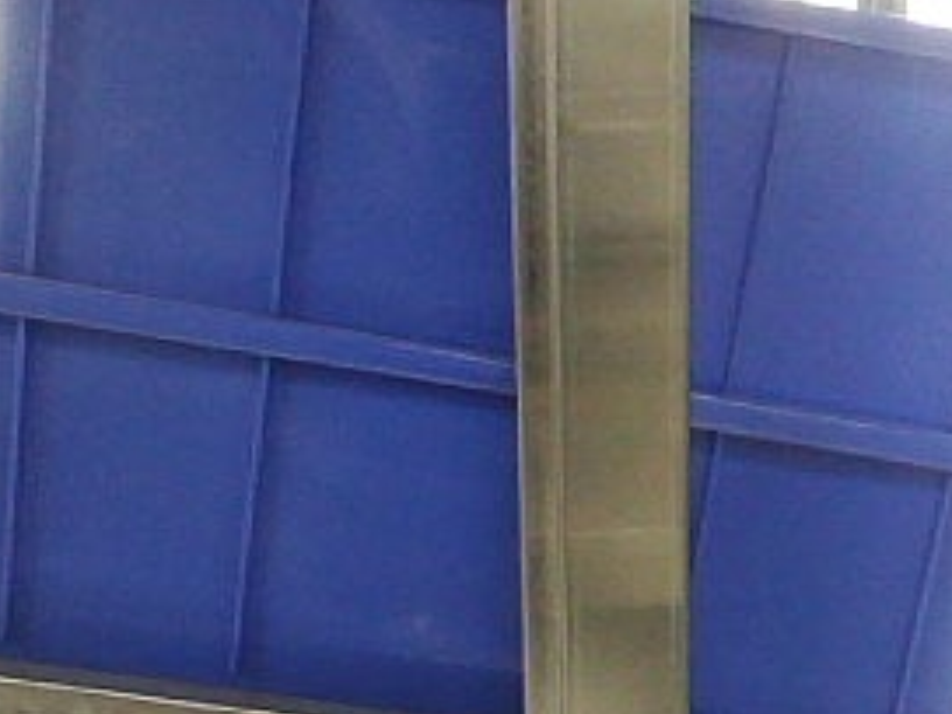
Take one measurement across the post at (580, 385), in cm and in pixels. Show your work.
Physical size ≈ 6.1 cm
Edges: (519, 385), (687, 385)
Size in the image = 687 − 519 = 168 px
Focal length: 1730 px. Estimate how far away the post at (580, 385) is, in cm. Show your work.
Distance = focal length × physical size ÷ size in the image = 1730 × 6.1 ÷ 168 = 62.8 cm
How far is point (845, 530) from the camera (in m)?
0.728
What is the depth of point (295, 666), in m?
0.748
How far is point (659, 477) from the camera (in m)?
0.626
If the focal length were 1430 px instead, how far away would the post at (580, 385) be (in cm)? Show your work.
Distance = focal length × physical size ÷ size in the image = 1430 × 6.1 ÷ 168 = 51.9 cm
